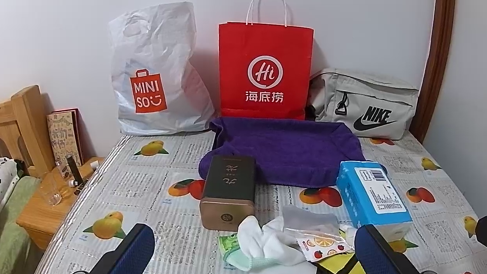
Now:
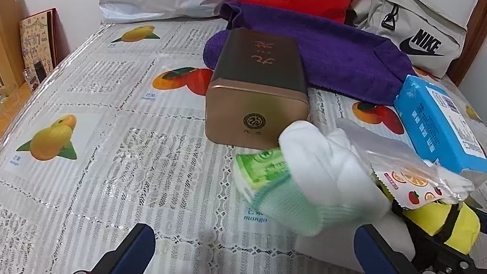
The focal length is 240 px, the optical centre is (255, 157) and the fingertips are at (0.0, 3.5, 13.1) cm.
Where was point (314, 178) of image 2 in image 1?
[249, 248]
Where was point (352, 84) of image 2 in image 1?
[297, 178]
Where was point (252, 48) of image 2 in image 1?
[224, 172]
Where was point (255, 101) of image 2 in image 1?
[225, 207]
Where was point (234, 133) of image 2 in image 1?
[217, 224]
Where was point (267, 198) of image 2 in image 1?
[228, 258]
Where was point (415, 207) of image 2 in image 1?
[318, 260]
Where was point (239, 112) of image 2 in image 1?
[217, 213]
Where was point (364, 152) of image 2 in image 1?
[289, 230]
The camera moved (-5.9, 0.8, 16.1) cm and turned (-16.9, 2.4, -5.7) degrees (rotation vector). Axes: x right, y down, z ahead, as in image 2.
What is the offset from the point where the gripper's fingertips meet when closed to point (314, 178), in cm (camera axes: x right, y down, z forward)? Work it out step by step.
Same point in image 1: (249, 248)
Lens distortion: small
With the camera's turn undone = (249, 248) rotated by (16.9, -2.4, 5.7) degrees = (234, 172)
Parallax in x = 234 − 314 = -80 px
Pixels from centre = 234 − 255 = -21 px
Depth = (focal length × move right − pixels from centre × move ahead) / parallax = (240 × (-5.9) − (-21) × 16.1) / (-80) = (-1416 − (-338.1)) / (-80) = -1077.9 / (-80) = 13.5 cm
Right of the camera = (x − centre x) × depth / focal length = (314 − 255) × 13.5 / 240 = 3.3 cm
Down from the camera = (y − centre y) × depth / focal length = (178 − 157) × 13.5 / 240 = 1.2 cm
Offset = (right, down, depth) − fingertips = (3.3, 1.2, 13.5) − (0.0, 3.5, 13.1) = (3.3, -2.3, 0.4) cm
If I closed now, would that point be between the fingertips? no
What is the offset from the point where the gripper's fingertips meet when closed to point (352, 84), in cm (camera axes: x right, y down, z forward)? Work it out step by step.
Same point in image 1: (297, 178)
Lens distortion: too large to triangulate
Estimated depth ≈ 27.8 cm
Right of the camera ≈ 12.3 cm
Down from the camera ≈ -9.3 cm
Offset = (right, down, depth) − fingertips = (12.3, -9.3, 27.8) − (0.0, 3.5, 13.1) = (12.3, -12.8, 14.7) cm
If I closed now, would that point be between the fingertips? no
